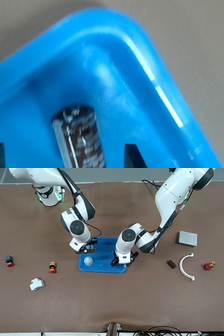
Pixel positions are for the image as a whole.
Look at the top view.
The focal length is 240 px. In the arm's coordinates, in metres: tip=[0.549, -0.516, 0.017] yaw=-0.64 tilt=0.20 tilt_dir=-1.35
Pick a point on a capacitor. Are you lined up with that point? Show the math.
Capacitor: pixel (80, 145)
Where the gripper would land: (64, 160)
Offset right in the image ~ 0.011 m
Offset up in the image ~ 0.014 m
Image right, in the arm's axes = (cos(yaw), sin(yaw)) = (cos(-0.64), sin(-0.64)) = (0.802, -0.597)
Image up, in the arm's axes = (-sin(yaw), cos(yaw)) = (0.597, 0.802)
Move = offset right * image right + offset up * image up = 0.011 * (0.802, -0.597) + 0.014 * (0.597, 0.802) = (0.017, 0.005) m
Target = tip + move = (0.549, -0.516) + (0.017, 0.005) = (0.566, -0.511) m
Distance to move = sqrt(0.017**2 + 0.005**2) = 0.018 m
Lined up (within 0.02 m)? 0.018 < 0.02, so yes
